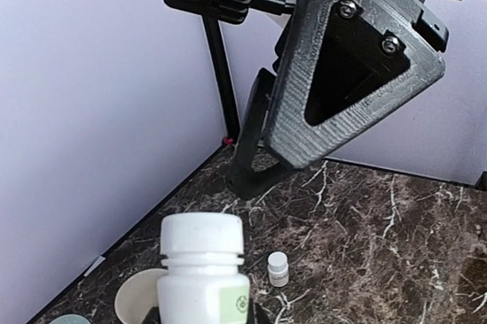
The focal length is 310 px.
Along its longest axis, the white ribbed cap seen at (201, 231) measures 2.4 cm.
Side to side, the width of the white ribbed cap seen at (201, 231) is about 1.1 cm.
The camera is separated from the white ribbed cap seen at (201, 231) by 8.2 cm.
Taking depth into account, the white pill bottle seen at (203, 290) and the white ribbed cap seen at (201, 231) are 1.6 cm apart.
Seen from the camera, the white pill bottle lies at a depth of 7.5 cm.
